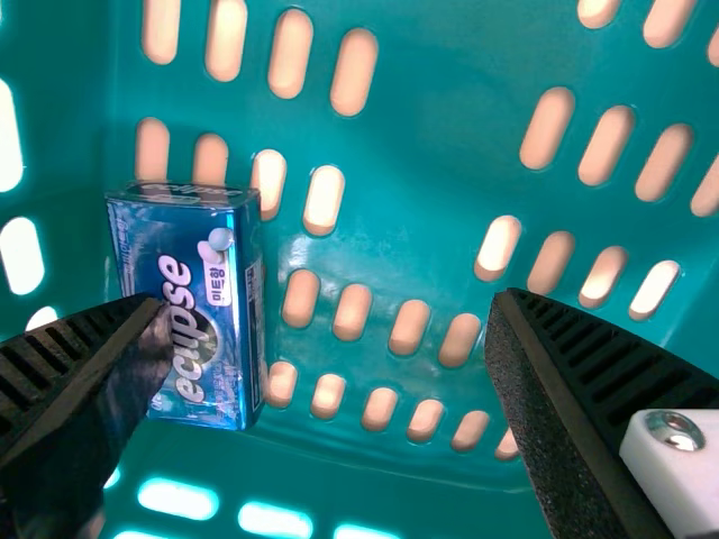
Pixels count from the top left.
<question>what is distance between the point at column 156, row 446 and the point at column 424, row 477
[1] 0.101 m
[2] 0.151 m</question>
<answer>1</answer>
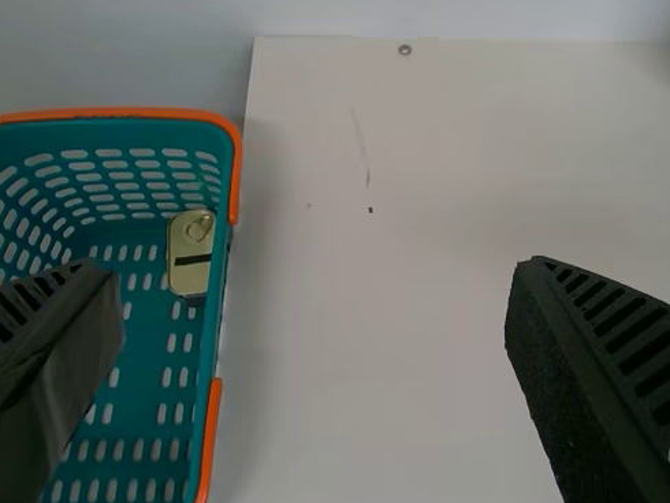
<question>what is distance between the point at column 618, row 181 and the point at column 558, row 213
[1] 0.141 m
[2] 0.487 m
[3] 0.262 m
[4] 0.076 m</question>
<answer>4</answer>
